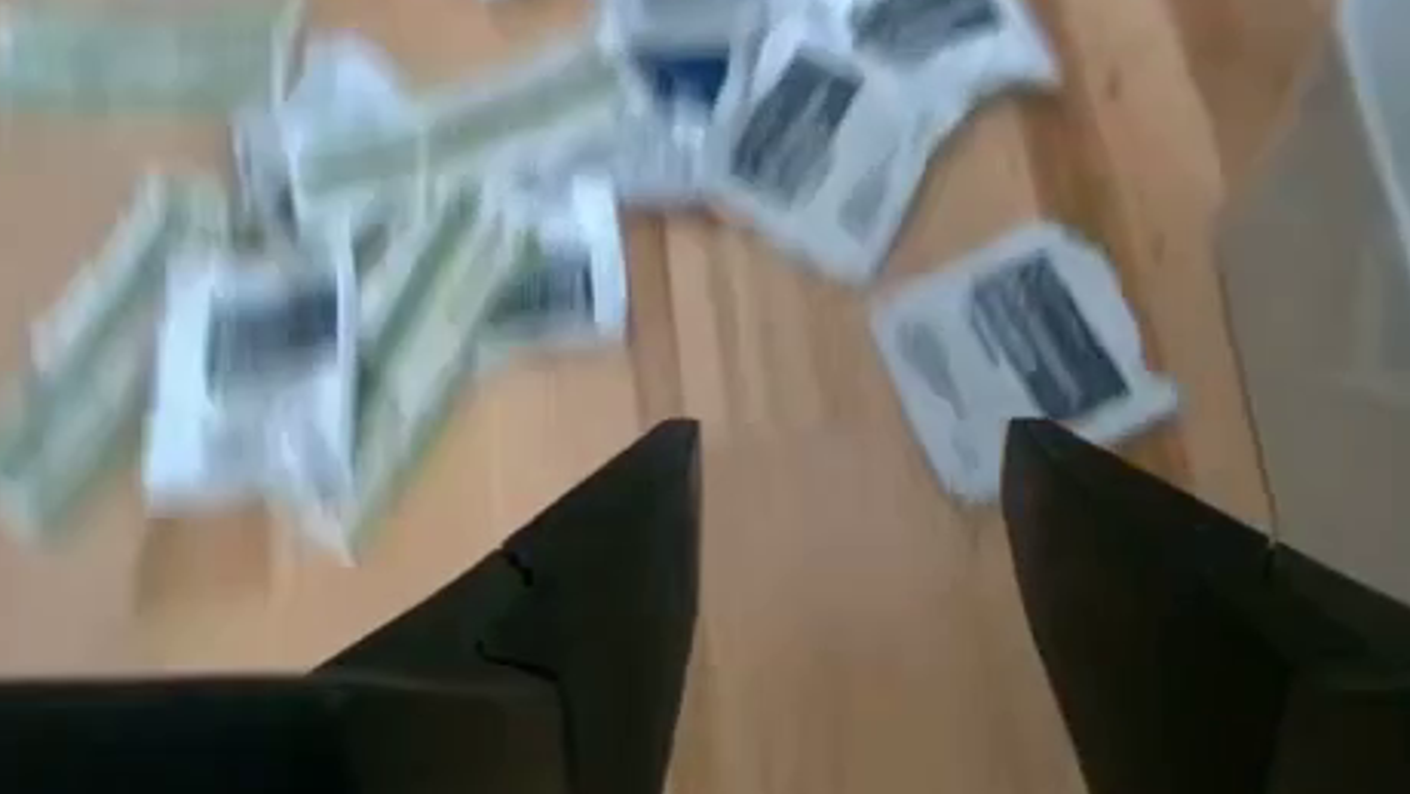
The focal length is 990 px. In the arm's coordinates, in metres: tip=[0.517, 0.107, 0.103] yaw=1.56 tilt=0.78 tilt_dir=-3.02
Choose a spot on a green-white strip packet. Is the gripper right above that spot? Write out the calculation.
Green-white strip packet: at (130, 50)
Spot straight below the gripper: (887, 576)
Error right in the picture ≈ -0.197 m
Error up in the picture ≈ 0.137 m
Picture right, in the arm's axes = (cos(yaw), sin(yaw)) = (cos(1.56), sin(1.56)) = (0.011, 1.000)
Picture up, in the arm's axes = (-sin(yaw), cos(yaw)) = (-1.000, 0.011)
Move = error right × picture right + error up × picture up = -0.197 × (0.011, 1.000) + 0.137 × (-1.000, 0.011) = (-0.139, -0.195) m
Target = tip + move = (0.517, 0.107) + (-0.139, -0.195) = (0.378, -0.088) m
Distance to move = √((-0.139)² + (-0.195)²) = 0.239 m
Lined up (within 0.02 m)? 0.239 ≥ 0.02, so no
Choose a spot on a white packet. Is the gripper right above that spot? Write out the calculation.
White packet: at (259, 335)
Spot straight below the gripper: (887, 576)
Error right in the picture ≈ -0.143 m
Error up in the picture ≈ 0.053 m
Picture right, in the arm's axes = (cos(yaw), sin(yaw)) = (cos(1.56), sin(1.56)) = (0.011, 1.000)
Picture up, in the arm's axes = (-sin(yaw), cos(yaw)) = (-1.000, 0.011)
Move = error right × picture right + error up × picture up = -0.143 × (0.011, 1.000) + 0.053 × (-1.000, 0.011) = (-0.055, -0.142) m
Target = tip + move = (0.517, 0.107) + (-0.055, -0.142) = (0.462, -0.035) m
Distance to move = √((-0.055)² + (-0.142)²) = 0.152 m
Lined up (within 0.02 m)? 0.152 ≥ 0.02, so no
